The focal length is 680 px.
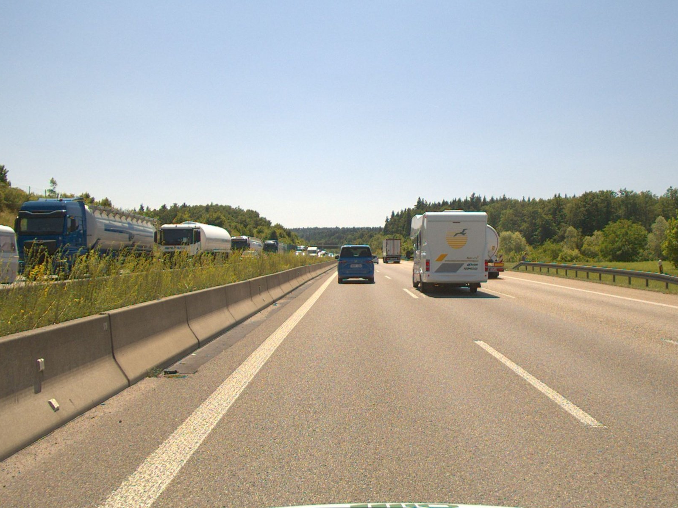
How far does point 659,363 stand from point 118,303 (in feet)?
23.9

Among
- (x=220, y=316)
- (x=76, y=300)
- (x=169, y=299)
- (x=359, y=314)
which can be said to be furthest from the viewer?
(x=359, y=314)

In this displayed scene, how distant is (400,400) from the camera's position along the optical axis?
705 centimetres

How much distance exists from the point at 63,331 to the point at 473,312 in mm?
12445

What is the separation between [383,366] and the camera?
9.09m

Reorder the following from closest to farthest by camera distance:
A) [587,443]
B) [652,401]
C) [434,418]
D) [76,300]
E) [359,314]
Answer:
1. [587,443]
2. [434,418]
3. [652,401]
4. [76,300]
5. [359,314]

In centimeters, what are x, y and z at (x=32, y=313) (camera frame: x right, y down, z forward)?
(-304, 56, 694)

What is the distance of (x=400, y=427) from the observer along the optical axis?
5.91 metres

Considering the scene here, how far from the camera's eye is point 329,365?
9229 millimetres

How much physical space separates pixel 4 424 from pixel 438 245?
63.8 feet

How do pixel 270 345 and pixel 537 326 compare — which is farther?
pixel 537 326

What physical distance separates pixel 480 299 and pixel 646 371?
13.0 m

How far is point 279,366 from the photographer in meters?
9.18

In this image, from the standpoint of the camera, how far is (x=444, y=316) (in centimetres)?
1618

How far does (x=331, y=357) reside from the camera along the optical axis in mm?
9980

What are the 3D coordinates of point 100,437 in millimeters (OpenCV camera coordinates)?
(-1966, 1448, 5755)

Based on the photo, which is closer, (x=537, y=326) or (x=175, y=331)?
(x=175, y=331)

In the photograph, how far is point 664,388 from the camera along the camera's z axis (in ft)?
24.9

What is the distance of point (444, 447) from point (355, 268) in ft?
91.5

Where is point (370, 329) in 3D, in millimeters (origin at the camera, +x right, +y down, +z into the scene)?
(620, 1426, 13448)

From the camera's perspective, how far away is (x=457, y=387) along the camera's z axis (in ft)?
25.5

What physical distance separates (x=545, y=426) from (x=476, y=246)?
1802 cm

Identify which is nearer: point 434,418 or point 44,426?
point 44,426
